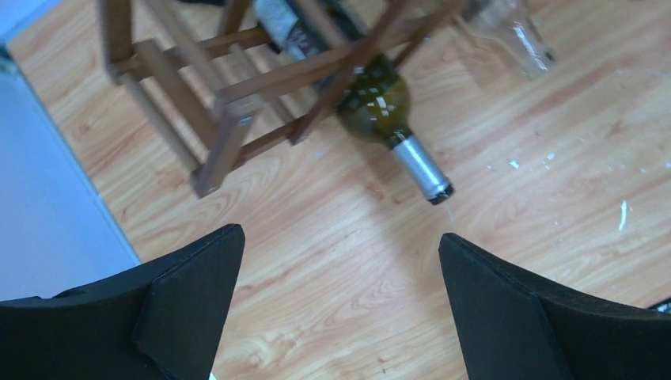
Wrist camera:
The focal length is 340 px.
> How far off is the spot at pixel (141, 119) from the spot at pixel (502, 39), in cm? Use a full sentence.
As the crow flies, the spot at pixel (502, 39) to the spot at pixel (141, 119) is 43.9 cm.
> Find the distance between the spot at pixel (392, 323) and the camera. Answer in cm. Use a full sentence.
Seen from the camera, the spot at pixel (392, 323) lies at a depth of 43.3 cm.
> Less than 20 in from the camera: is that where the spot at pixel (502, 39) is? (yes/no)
yes
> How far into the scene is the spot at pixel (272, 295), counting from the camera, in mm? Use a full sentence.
From where the picture was taken, the spot at pixel (272, 295) is about 448 mm away.
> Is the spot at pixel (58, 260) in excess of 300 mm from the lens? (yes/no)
yes
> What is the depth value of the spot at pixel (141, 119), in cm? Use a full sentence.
The spot at pixel (141, 119) sits 44.4 cm from the camera.
